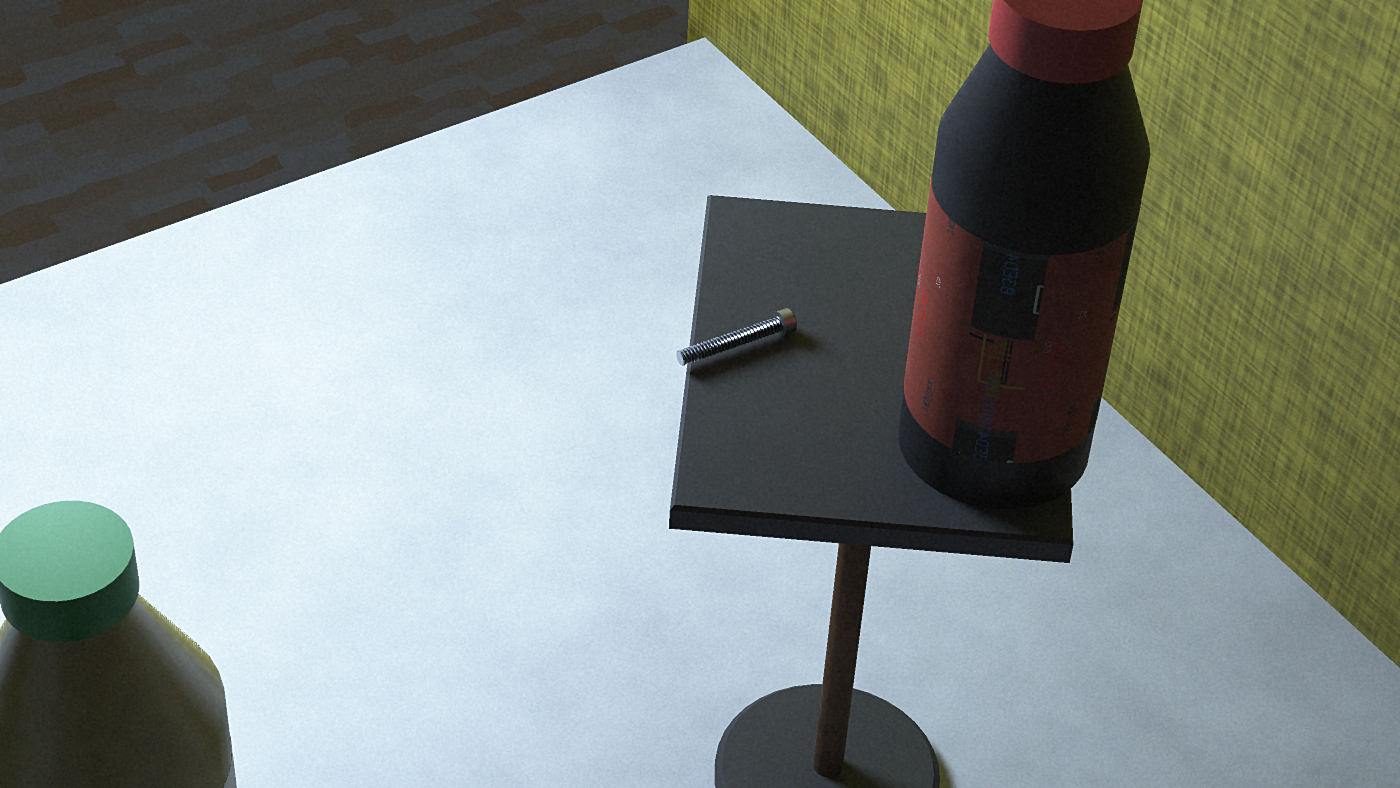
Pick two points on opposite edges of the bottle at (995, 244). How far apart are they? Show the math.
Real size ≈ 4.4 cm
Edges: (924, 234), (1128, 263)
Apparent size = sqrt((1128 - 924)^2 + (263 - 234)^2) = 206 px
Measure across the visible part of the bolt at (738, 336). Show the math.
Real size ≈ 3.2 cm
Edges: (677, 357), (795, 318)
Apparent size = sqrt((795 - 677)^2 + (357 - 318)^2) = 124 px
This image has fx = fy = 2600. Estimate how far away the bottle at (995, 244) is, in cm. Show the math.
Distance = focal length * real size / apparent size = 2600 * 4.4 / 206 = 55.5 cm
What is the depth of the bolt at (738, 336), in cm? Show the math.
Distance = focal length * real size / apparent size = 2600 * 3.2 / 124 = 67.1 cm
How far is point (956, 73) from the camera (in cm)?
87.7
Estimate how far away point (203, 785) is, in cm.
59.2
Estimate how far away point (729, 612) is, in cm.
79.4
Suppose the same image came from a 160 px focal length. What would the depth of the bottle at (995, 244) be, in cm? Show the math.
Distance = focal length * real size / apparent size = 160 * 4.4 / 206 = 3.4 cm
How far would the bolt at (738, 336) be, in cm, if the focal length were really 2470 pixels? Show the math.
Distance = focal length * real size / apparent size = 2470 * 3.2 / 124 = 63.7 cm
